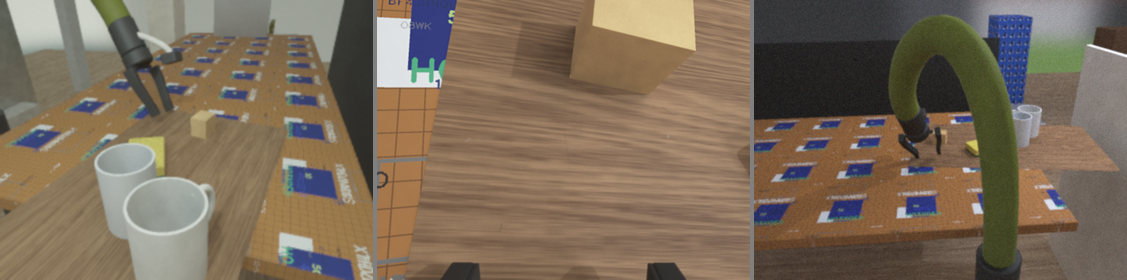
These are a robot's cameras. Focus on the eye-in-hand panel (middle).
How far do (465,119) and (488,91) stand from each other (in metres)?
0.019

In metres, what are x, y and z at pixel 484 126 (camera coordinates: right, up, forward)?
(-0.039, 0.006, 0.136)

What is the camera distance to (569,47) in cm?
16.0

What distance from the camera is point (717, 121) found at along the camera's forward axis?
0.166 meters

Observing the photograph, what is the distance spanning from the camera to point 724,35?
18.9cm

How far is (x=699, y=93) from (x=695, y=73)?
13mm

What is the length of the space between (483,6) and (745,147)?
0.174m

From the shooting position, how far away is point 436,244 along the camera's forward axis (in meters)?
0.116

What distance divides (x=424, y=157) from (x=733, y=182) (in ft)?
0.535

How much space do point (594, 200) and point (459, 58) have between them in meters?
0.101

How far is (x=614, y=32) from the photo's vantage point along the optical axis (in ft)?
0.382

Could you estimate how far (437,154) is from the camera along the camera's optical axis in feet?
0.419

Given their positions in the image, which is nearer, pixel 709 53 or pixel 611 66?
pixel 611 66

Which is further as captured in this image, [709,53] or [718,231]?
[709,53]

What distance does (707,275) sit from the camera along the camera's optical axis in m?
0.136

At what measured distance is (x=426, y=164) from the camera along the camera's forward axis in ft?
0.411

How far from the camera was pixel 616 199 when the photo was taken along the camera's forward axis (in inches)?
5.45

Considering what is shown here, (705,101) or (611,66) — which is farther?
(705,101)

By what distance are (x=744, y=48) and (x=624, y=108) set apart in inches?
4.21

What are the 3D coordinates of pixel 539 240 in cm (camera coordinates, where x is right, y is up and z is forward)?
(-1.1, -4.6, 12.5)

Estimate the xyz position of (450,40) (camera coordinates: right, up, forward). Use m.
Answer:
(-0.060, 0.053, 0.146)
